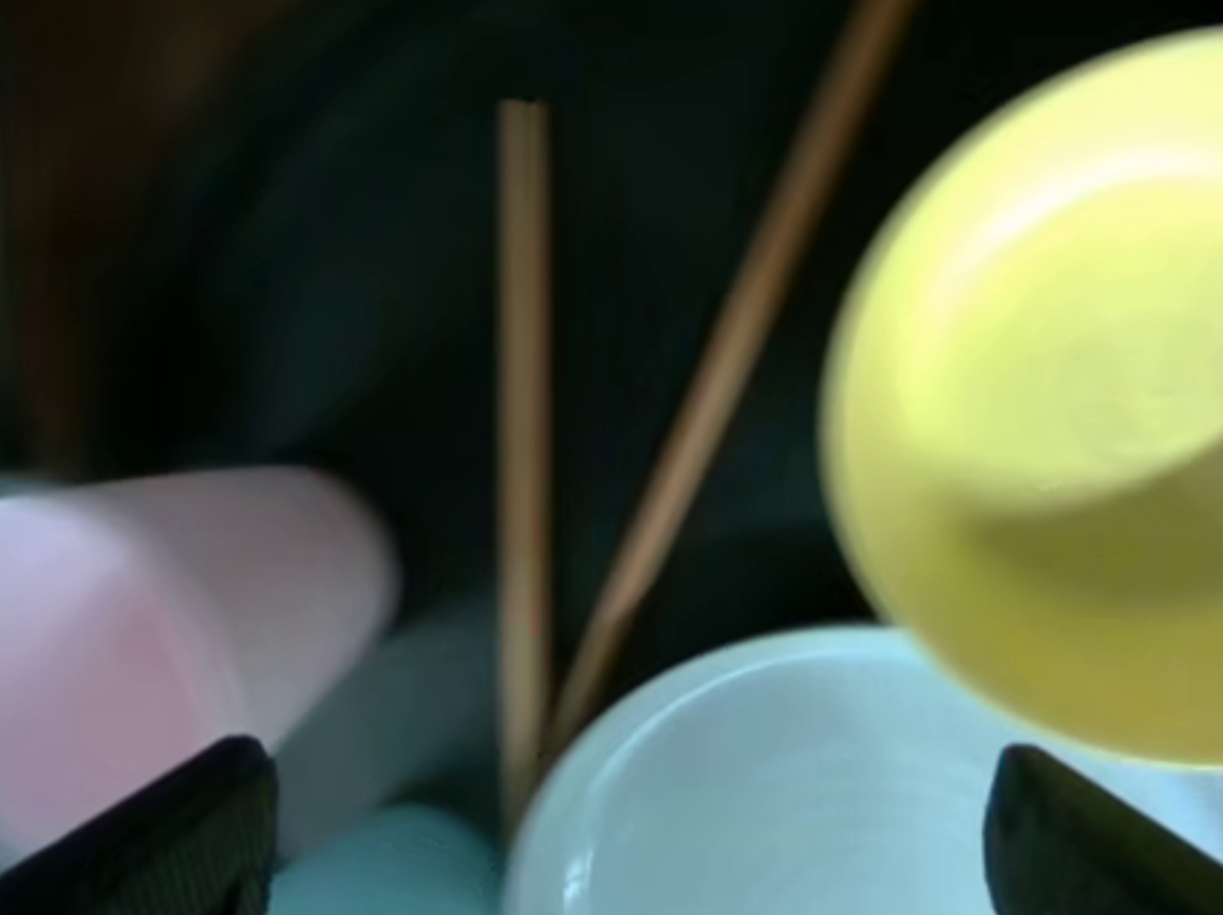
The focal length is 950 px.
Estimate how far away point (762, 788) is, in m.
0.232
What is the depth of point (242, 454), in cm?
25.9
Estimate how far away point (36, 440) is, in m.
0.280
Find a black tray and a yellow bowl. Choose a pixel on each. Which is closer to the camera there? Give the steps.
Black tray: at (300, 318), depth ≈ 24.7 cm
Yellow bowl: at (1192, 411), depth ≈ 19.0 cm
Comparison: 19.0 < 24.7
Closer: yellow bowl
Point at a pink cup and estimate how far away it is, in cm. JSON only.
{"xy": [132, 620], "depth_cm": 18.0}
